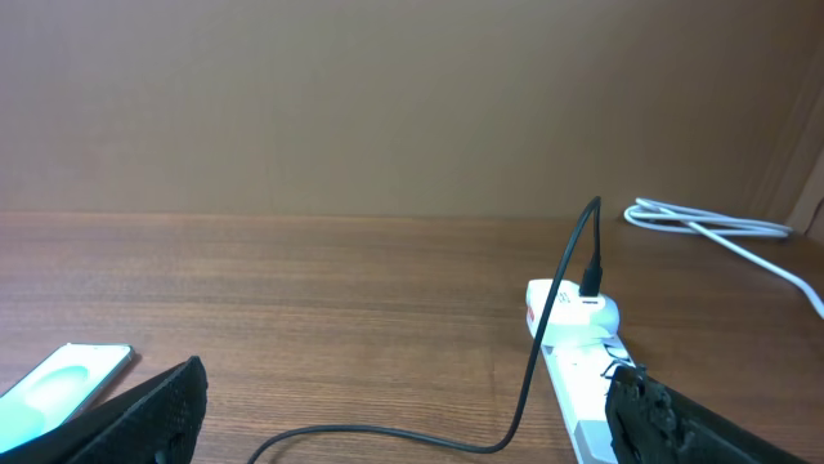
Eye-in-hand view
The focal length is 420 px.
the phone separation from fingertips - 361 mm
